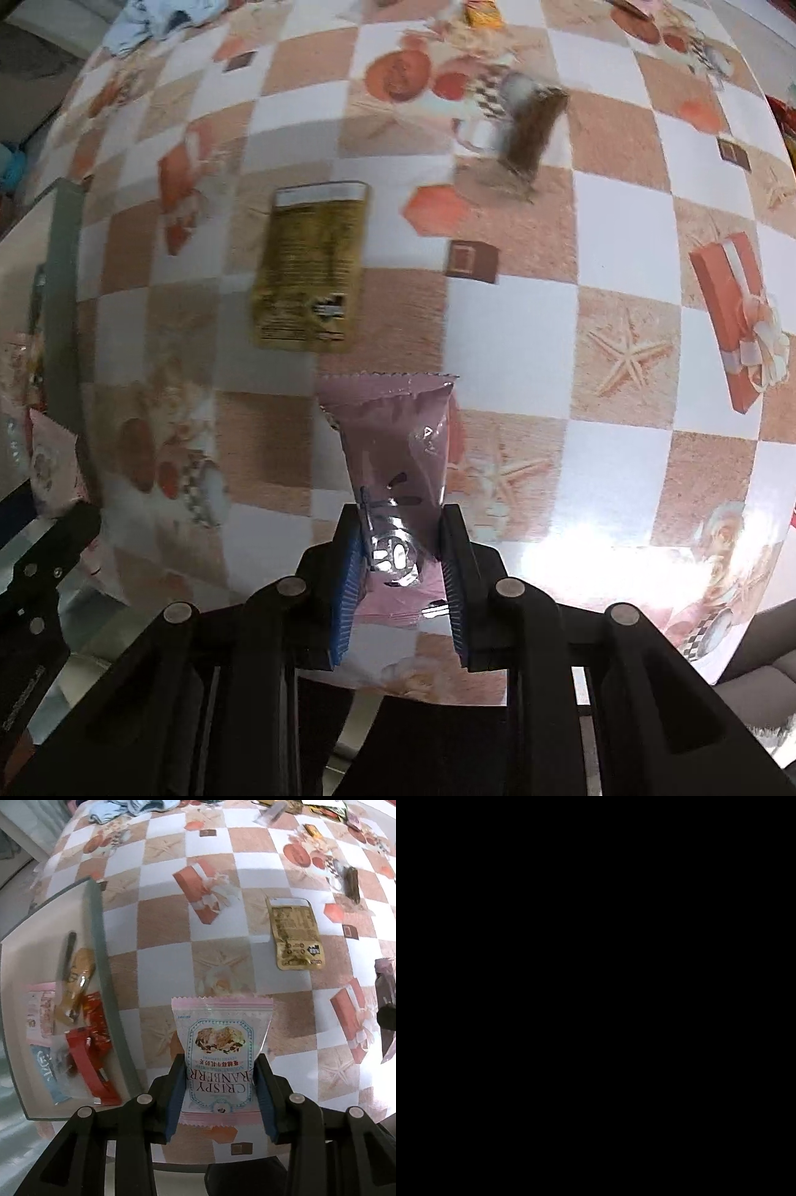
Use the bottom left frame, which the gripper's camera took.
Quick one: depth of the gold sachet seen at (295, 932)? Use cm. Around 20.7 centimetres
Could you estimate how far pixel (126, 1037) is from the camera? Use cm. Around 21.9 centimetres
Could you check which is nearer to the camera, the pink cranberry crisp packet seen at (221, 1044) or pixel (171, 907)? The pink cranberry crisp packet seen at (221, 1044)
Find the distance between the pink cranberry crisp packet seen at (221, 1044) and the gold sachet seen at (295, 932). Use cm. Around 17.0 centimetres
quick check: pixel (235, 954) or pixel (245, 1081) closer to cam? Pixel (245, 1081)
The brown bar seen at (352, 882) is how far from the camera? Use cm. Around 19.7 centimetres
